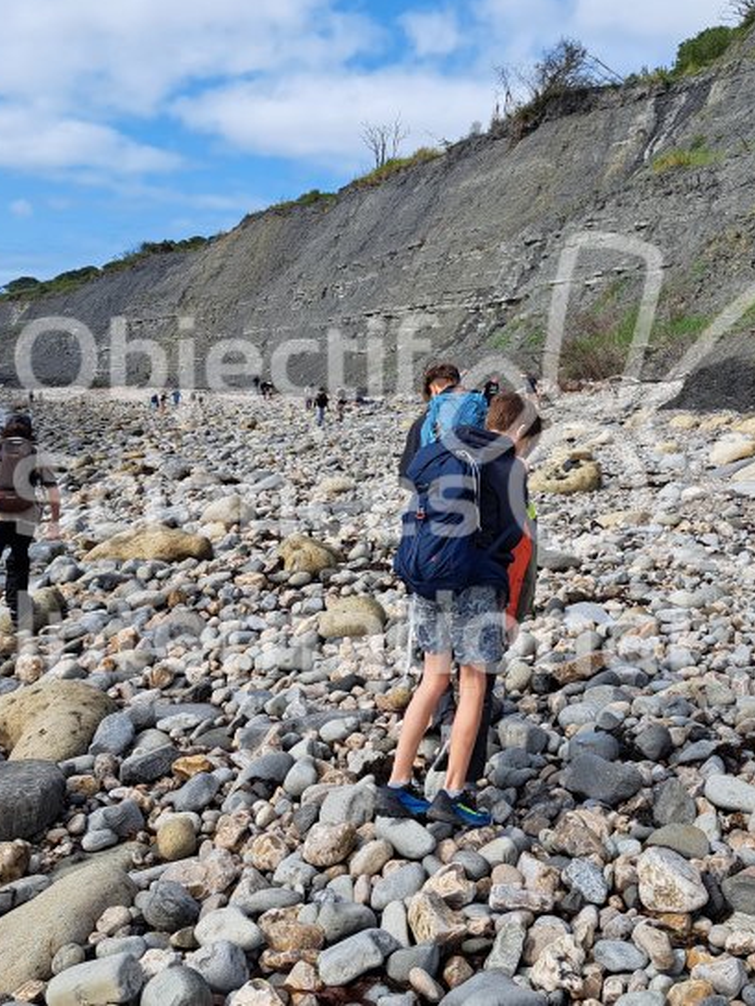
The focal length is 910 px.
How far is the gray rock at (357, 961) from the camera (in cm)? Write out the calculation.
Edges: (319, 977), (393, 938)
Actual span ≈ 26.8 cm
Span in pixels = √((393 - 319)² + (977 - 938)²) = 84 px
Distance = focal length × actual span / span in pixels = 910 × 26.8 / 84 = 290.3 cm
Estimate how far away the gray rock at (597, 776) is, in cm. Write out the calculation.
Edges: (563, 768), (642, 788)
Actual span ≈ 35.4 cm
Span in pixels = √((642 - 563)² + (788 - 768)²) = 81 px
Distance = focal length × actual span / span in pixels = 910 × 35.4 / 81 = 397.7 cm
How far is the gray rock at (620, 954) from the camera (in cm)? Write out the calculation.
Edges: (592, 956), (646, 956)
Actual span ≈ 16.8 cm
Span in pixels = 646 - 592 = 54 px
Distance = focal length × actual span / span in pixels = 910 × 16.8 / 54 = 283.1 cm
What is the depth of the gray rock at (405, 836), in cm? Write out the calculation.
Edges: (380, 817), (424, 857)
Actual span ≈ 23.3 cm
Span in pixels = √((424 - 380)² + (857 - 817)²) = 59 px
Distance = focal length × actual span / span in pixels = 910 × 23.3 / 59 = 359.4 cm
